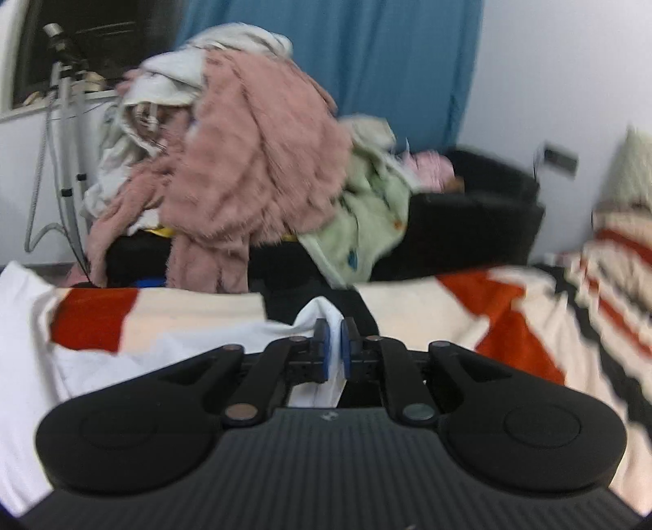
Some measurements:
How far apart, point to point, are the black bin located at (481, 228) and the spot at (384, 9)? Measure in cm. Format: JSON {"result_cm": 111.5}
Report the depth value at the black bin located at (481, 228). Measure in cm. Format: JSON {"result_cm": 86.3}
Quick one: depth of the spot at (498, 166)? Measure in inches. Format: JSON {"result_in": 46.9}
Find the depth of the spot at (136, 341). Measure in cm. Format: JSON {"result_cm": 21.8}
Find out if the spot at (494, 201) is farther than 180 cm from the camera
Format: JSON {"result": false}
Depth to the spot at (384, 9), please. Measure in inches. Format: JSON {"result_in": 42.4}
